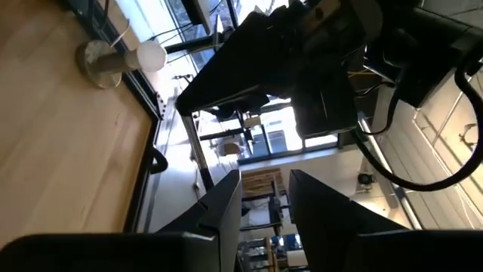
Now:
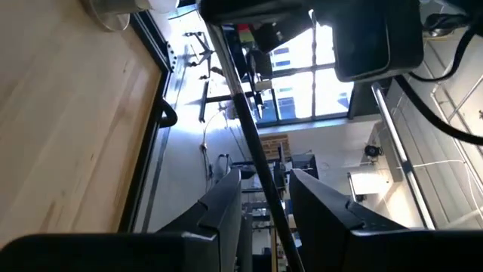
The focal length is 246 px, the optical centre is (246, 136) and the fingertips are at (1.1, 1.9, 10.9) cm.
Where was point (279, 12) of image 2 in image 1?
[245, 91]
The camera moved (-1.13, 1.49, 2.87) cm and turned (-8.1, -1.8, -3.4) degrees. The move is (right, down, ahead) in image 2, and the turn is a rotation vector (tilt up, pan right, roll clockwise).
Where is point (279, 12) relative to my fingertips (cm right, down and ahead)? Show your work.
Match in image 1: (245, 91)
Lens distortion: small
With the camera's turn undone = (245, 91) rotated by (8.1, 1.8, 3.4) degrees = (257, 54)
Disparity in y = 54 - 12 = 42 px
Pixels from centre = 54 - 136 = -82 px
Depth = (focal length · move down - pixels from centre · move ahead) / disparity = (246 · 1.49 - (-82) · 2.87) / 42 = (366.54 - (-235.34)) / 42 = 601.88 / 42 = 14.3 cm
Right of the camera = (x - centre x) · depth / focal length = (279 - 246) · 14.3 / 246 = 1.9 cm
Down from the camera = (y - centre y) · depth / focal length = (12 - 136) · 14.3 / 246 = -7.2 cm
From the fingertips = (right, down, depth) - fingertips = (1.9, -7.2, 14.3) - (1.1, 1.9, 10.9) = (0.8, -9.1, 3.4) cm
Between the fingers? no
